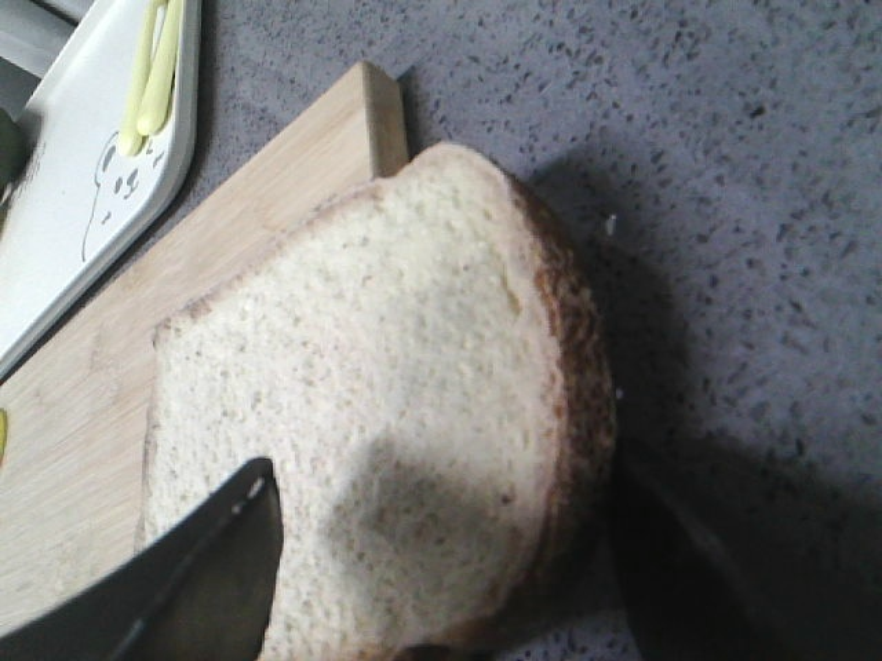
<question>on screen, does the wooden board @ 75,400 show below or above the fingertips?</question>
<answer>above</answer>
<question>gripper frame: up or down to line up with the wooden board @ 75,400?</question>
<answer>down</answer>
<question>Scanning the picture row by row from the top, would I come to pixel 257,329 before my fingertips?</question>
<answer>yes</answer>
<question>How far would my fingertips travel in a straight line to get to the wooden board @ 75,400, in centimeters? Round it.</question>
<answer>23 centimeters</answer>
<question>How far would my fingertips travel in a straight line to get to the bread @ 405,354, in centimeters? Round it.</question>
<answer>3 centimeters</answer>
